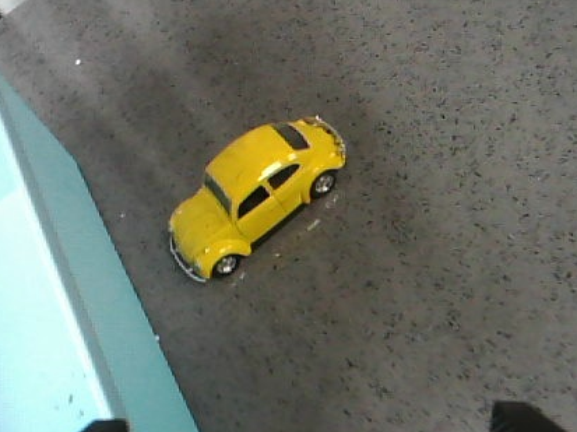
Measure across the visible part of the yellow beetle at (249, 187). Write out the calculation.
Real size ≈ 5.0 cm
Edge pixels: (220, 152), (279, 224)
Size in pixels = sqrt((279 - 220)^2 + (224 - 152)^2) = 93 px
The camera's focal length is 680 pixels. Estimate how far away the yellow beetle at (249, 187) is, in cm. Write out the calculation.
Depth = focal length * real size / size in pixels = 680 * 5.0 / 93 = 36.6 cm
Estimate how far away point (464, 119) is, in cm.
37.4
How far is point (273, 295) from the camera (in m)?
0.367
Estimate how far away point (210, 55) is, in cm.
46.3
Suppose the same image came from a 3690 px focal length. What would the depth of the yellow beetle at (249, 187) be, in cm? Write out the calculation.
Depth = focal length * real size / size in pixels = 3690 * 5.0 / 93 = 198.4 cm
